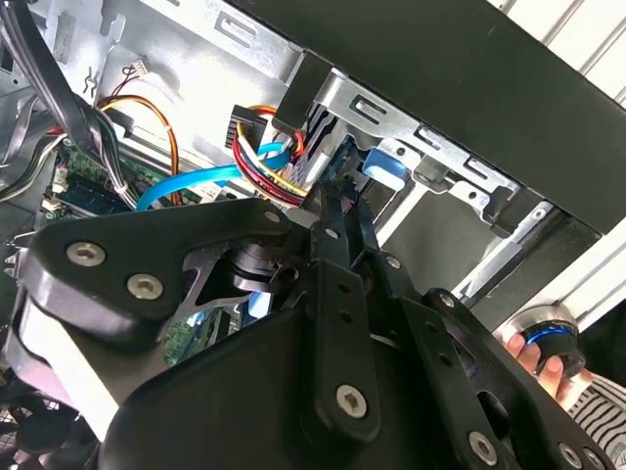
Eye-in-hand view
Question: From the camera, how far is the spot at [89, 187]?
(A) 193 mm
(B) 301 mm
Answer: (B)

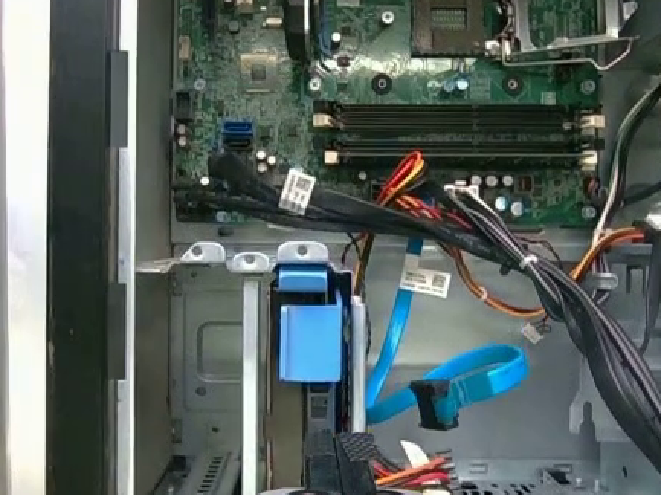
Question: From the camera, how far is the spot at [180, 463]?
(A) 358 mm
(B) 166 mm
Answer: (A)

